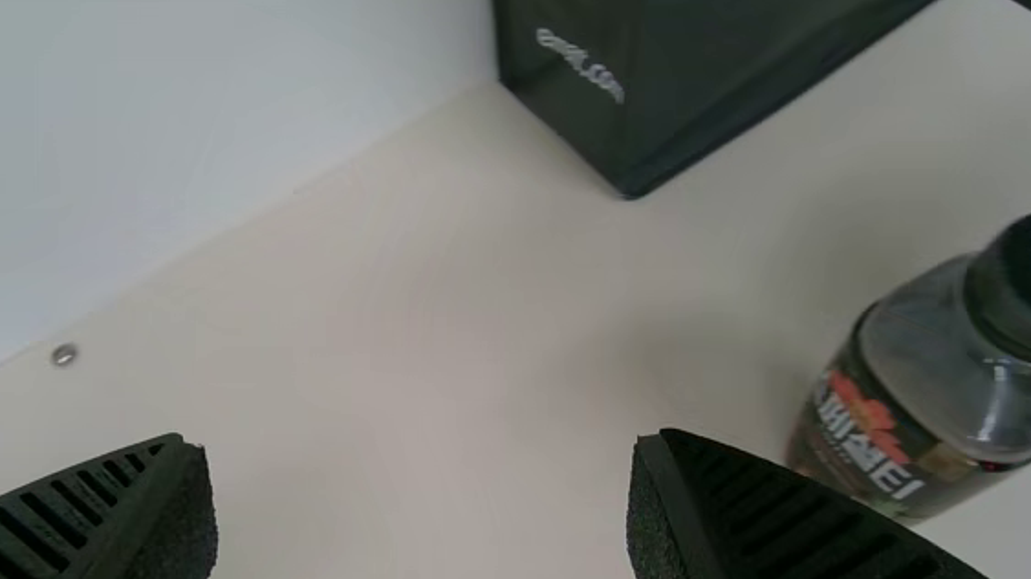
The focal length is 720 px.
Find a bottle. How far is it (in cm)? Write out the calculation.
Pixel: (927, 391)
Opposite edges: (895, 290), (1001, 479)
Size in pixels = √((1001 - 895)² + (479 - 290)²) = 217 px
Physical size ≈ 6.8 cm
Distance from the camera = focal length × physical size / size in pixels = 720 × 6.8 / 217 = 22.6 cm
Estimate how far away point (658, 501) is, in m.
0.103
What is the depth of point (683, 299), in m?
0.380
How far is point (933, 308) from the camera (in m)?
0.218
